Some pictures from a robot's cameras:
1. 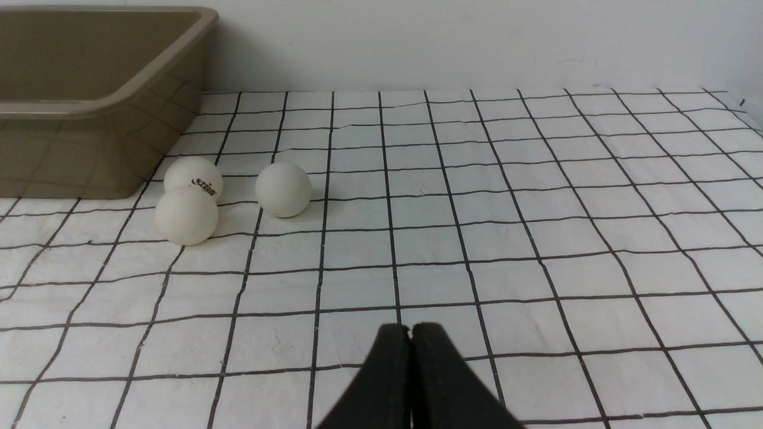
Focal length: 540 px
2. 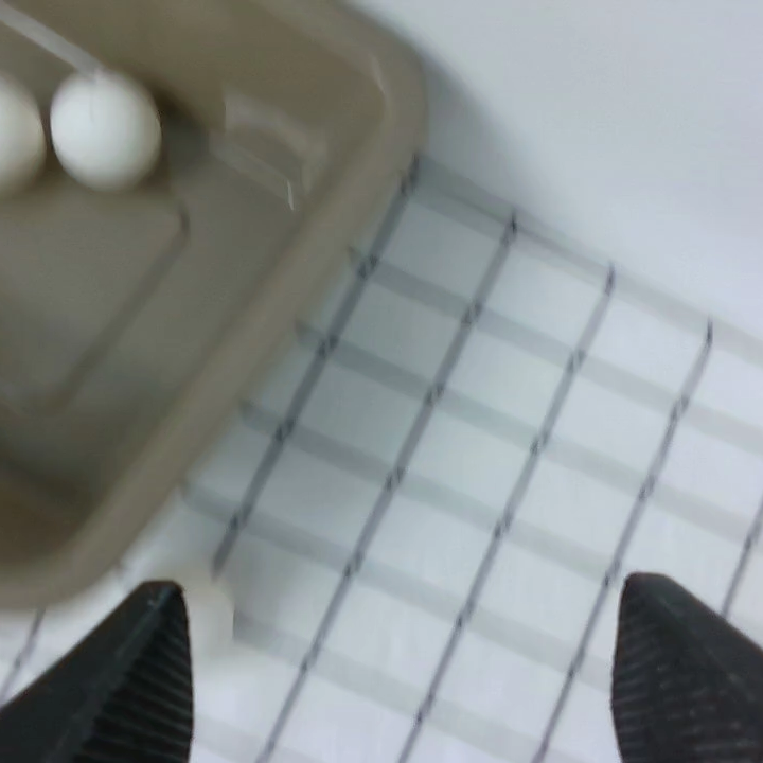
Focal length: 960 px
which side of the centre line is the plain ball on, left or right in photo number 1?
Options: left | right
left
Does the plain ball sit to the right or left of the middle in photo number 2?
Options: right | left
left
